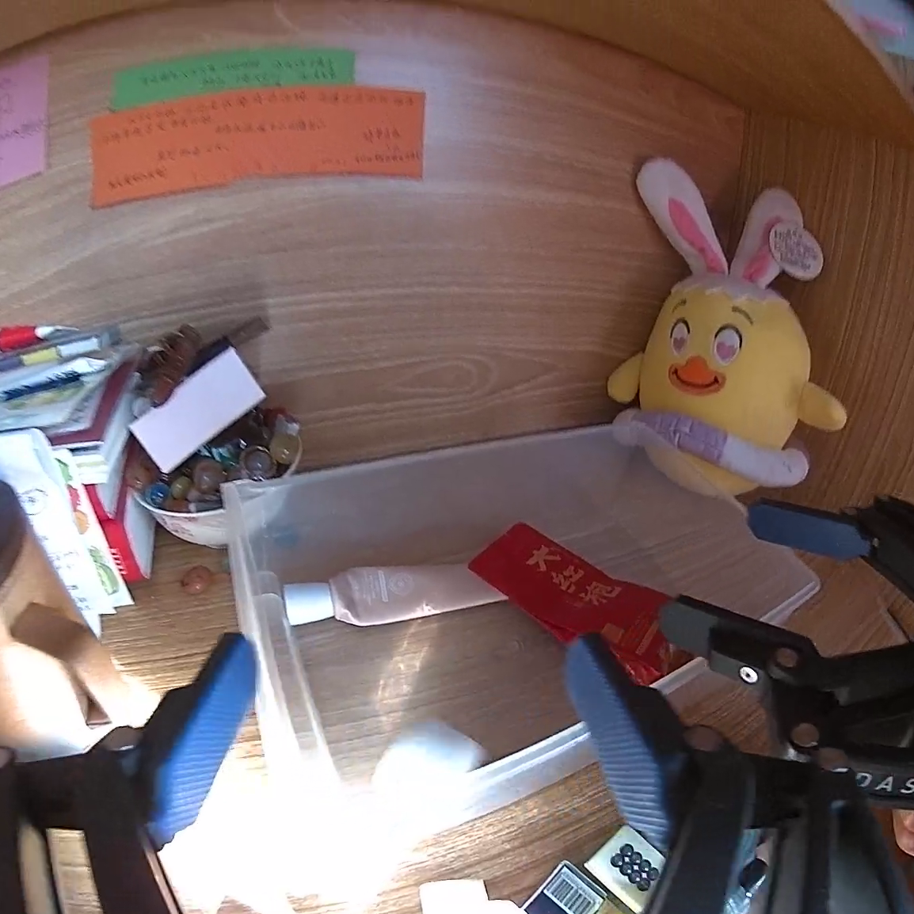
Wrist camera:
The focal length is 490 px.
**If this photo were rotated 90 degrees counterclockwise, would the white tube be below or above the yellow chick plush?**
below

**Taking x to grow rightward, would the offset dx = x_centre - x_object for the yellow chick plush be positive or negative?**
negative

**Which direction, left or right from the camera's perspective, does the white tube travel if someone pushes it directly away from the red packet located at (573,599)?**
left

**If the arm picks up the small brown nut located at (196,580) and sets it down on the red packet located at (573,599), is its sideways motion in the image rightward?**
yes

